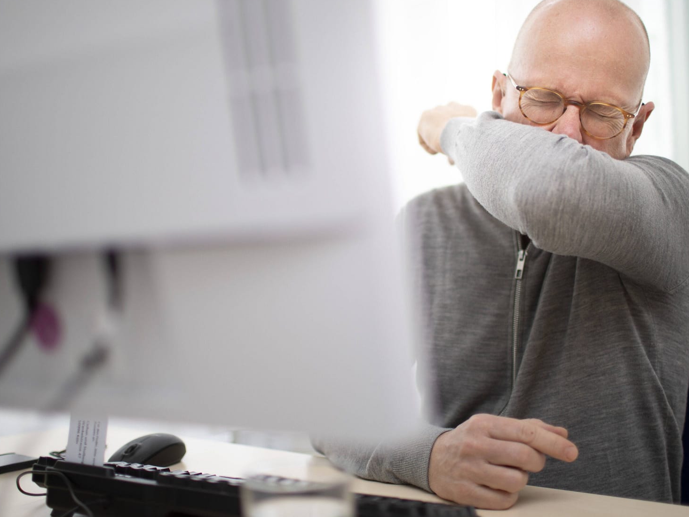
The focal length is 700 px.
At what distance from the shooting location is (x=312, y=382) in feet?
1.01

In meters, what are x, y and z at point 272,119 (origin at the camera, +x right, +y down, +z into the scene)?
(-0.03, -0.06, 0.30)

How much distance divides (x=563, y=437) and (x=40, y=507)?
0.53 metres

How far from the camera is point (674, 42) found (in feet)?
8.93

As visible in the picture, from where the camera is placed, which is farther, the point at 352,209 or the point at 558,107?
the point at 558,107

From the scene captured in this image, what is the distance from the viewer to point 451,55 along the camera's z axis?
200 centimetres

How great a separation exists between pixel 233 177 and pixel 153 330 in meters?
0.09

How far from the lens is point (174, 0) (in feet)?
0.98

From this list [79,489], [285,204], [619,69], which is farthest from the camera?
[619,69]

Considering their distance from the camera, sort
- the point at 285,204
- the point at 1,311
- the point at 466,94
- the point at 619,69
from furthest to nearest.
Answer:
the point at 466,94, the point at 619,69, the point at 1,311, the point at 285,204

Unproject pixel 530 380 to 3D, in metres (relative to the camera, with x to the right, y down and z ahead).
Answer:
(0.28, 0.18, 1.04)

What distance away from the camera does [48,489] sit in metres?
0.66

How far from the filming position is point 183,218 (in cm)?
30

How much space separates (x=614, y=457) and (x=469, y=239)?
1.33ft

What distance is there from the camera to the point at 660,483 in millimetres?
1002

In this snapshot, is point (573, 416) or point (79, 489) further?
point (573, 416)

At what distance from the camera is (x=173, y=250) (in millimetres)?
305

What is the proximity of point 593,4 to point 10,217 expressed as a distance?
0.93m

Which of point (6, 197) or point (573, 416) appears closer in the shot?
point (6, 197)

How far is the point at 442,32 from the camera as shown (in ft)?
6.41

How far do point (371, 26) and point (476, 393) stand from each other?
88 centimetres

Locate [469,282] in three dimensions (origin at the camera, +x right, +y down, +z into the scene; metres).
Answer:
(0.21, 0.04, 1.13)

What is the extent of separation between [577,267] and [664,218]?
19 cm
